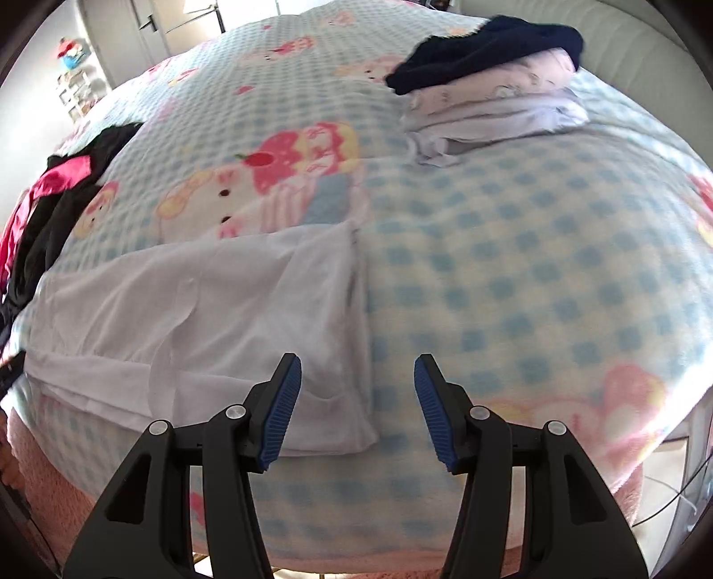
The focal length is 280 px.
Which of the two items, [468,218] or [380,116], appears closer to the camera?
[468,218]

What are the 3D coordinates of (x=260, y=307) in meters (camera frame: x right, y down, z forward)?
(-0.056, 0.010, 0.156)

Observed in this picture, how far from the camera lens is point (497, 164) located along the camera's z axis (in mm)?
199

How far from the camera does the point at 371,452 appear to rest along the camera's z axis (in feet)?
0.425

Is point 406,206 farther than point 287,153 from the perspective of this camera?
No

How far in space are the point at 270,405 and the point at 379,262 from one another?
0.116 metres

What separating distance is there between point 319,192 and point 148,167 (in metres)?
0.314

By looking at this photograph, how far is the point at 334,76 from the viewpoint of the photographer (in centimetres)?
36.4

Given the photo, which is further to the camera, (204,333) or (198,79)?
(198,79)

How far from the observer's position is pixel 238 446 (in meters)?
0.063

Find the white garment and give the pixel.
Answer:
(214, 321)

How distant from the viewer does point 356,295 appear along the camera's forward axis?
158 mm

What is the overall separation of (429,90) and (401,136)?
0.067m

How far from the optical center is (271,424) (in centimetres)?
7.5

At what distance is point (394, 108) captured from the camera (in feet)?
0.972

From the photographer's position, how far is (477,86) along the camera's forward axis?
0.608 feet

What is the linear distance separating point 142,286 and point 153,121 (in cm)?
52.7

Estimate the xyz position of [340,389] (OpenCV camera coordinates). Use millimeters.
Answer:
(-8, 51, 135)
